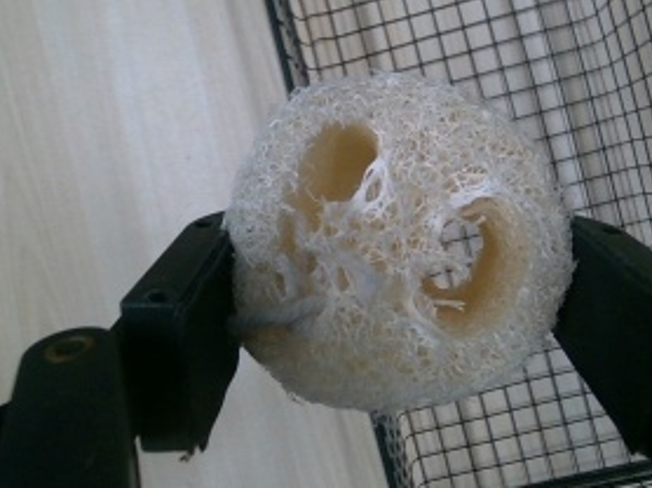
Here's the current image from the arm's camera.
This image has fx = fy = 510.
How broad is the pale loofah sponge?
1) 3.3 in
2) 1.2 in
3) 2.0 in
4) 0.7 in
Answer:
3
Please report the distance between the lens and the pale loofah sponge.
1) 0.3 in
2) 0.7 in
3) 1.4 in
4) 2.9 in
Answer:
4
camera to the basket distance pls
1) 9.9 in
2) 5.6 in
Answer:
1
